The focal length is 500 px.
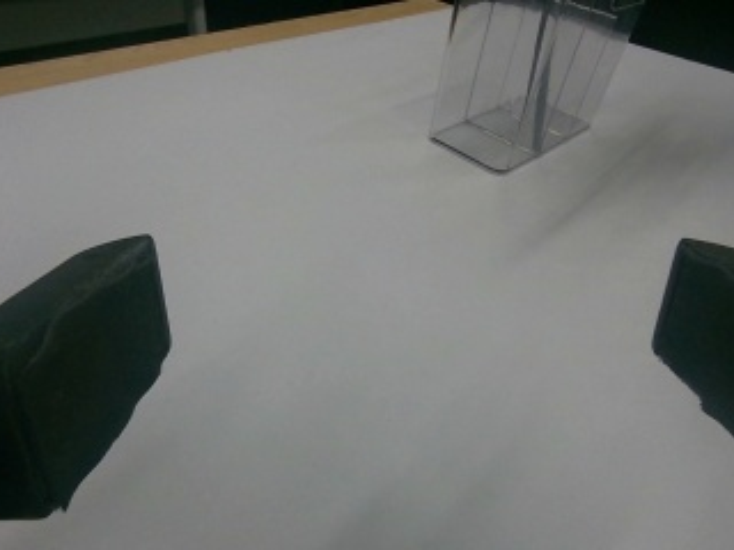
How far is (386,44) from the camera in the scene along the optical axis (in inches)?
18.22

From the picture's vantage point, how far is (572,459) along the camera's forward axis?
0.531 ft

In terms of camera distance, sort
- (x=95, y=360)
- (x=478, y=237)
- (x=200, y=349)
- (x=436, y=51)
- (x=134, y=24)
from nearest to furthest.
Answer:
(x=95, y=360) < (x=200, y=349) < (x=478, y=237) < (x=436, y=51) < (x=134, y=24)

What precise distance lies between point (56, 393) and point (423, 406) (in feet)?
0.421

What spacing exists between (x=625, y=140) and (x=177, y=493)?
361 mm

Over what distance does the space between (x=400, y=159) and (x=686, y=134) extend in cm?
24.3

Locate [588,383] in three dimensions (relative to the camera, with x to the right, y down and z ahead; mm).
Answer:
(84, 41, 186)

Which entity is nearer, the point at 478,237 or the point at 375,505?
the point at 375,505

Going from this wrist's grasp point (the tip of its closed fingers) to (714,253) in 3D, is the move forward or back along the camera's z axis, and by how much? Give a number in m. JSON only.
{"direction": "back", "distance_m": 0.037}

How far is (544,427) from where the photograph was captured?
0.170 meters

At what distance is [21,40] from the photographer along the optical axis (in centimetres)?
141.0

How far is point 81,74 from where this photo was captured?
381 millimetres

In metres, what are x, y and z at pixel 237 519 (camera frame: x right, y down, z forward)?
(-0.036, 0.068, 0.138)

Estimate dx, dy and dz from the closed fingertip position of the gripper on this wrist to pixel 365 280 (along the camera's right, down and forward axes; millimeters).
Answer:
(-7, 7, 110)

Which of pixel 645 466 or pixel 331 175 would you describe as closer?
pixel 645 466

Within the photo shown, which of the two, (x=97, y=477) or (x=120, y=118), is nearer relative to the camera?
(x=97, y=477)

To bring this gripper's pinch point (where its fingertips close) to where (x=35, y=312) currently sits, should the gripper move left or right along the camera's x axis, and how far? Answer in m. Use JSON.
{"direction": "left", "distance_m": 0.048}

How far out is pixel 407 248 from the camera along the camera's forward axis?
23.8 cm

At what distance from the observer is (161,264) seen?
0.213 meters

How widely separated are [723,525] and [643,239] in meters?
0.154

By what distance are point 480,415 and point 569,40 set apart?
0.210 metres

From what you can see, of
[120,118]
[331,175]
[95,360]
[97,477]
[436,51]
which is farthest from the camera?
[436,51]

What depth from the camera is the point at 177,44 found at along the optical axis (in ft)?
1.493

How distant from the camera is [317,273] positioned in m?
0.219

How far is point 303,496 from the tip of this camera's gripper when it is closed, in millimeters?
82

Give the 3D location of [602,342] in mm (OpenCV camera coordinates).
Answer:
(97, 28, 203)
